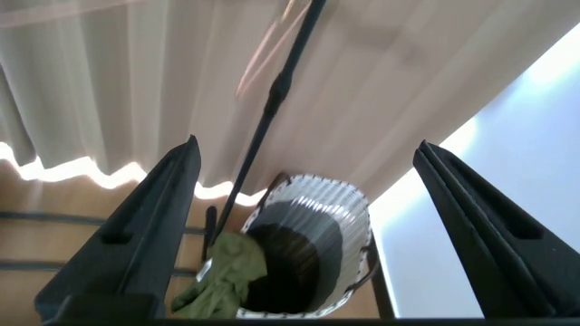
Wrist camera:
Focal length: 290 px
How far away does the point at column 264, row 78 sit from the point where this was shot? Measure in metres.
0.904m
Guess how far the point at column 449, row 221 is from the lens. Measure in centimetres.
15.7cm
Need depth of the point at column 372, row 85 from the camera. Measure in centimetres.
94.9cm
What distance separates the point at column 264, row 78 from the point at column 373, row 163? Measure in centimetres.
58.3cm
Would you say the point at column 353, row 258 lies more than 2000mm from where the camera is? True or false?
False
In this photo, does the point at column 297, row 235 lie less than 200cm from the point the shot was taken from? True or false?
True
